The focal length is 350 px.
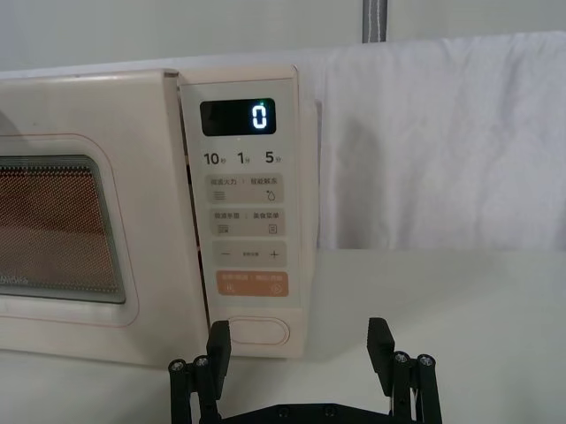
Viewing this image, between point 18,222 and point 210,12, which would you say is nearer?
point 18,222

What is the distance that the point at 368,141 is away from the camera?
571mm

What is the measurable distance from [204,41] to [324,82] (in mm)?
325

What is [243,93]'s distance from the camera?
9.15 inches

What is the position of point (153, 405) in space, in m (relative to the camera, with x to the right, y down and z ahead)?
(-0.104, 0.154, 0.279)

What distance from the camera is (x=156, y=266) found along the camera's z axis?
0.946ft

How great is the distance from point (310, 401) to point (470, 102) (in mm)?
490

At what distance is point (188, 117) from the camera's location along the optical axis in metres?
0.242

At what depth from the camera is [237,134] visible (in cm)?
24.3

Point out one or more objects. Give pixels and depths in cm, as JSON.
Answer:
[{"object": "oval button", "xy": [256, 333], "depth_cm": 29.7}]

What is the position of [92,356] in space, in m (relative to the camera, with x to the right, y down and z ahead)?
(-0.183, 0.137, 0.333)

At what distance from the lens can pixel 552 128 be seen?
527mm

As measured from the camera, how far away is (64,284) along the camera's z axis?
1.023 ft

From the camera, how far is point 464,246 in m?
0.604

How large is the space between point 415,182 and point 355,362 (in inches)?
14.22

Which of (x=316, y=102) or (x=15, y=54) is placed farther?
(x=15, y=54)

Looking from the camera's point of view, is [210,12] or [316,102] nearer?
[316,102]

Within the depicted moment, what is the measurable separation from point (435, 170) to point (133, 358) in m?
0.508
